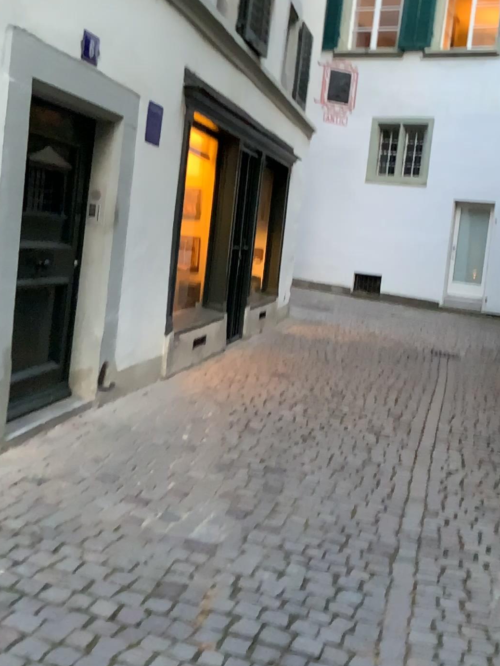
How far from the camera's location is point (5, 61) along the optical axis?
3.46 m

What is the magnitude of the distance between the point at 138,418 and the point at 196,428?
0.38 metres

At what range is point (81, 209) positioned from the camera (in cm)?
481

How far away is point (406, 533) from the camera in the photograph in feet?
11.7

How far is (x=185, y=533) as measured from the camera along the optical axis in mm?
3272

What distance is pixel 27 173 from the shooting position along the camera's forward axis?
4.18 metres

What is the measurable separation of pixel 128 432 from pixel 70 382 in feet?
2.24

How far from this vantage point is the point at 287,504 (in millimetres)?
3757

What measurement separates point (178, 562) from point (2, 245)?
1663 mm

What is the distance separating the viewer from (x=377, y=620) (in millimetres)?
2738

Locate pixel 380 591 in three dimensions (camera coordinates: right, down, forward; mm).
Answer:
(496, 974, 2957)

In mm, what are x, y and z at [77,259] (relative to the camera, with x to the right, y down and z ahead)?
(-1089, -467, 4894)

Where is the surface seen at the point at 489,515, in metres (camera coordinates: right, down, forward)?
(1.19, 0.91, 3.85)

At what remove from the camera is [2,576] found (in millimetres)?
2729

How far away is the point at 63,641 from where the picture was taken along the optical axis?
7.79 ft
